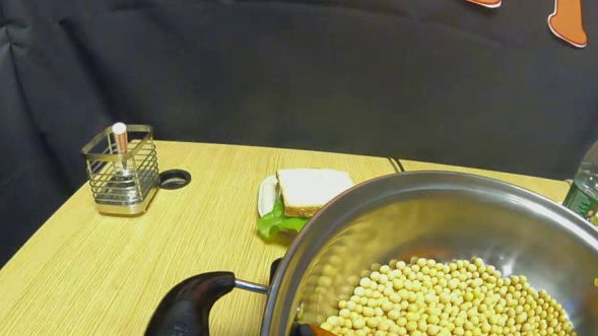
How much distance separates the camera from point column 391, row 13?
Options: 40.1 in | 20.0 in
Answer:
20.0 in
Tell me how far into the scene point column 370, row 269 sits, measured from the camera.
Options: 8.2 in | 4.5 in
Answer:
8.2 in
Report the depth value at point column 423, row 79.
Options: 63.6 in | 21.6 in | 37.0 in
Answer:
21.6 in
I need to know which is nearer the camera, point column 448, row 59 or point column 367, row 323.
Options: point column 367, row 323 | point column 448, row 59
Answer:
point column 367, row 323
Please report how much more distance separates the camera from point column 457, row 74 than from point column 357, row 333.
Options: 25.6 in | 14.0 in | 7.7 in | 46.8 in
Answer:
14.0 in
I'm wondering how far point column 370, row 269 is from point column 457, row 74.
Options: 36.1 in | 18.7 in | 5.0 in | 9.7 in
Answer:
18.7 in
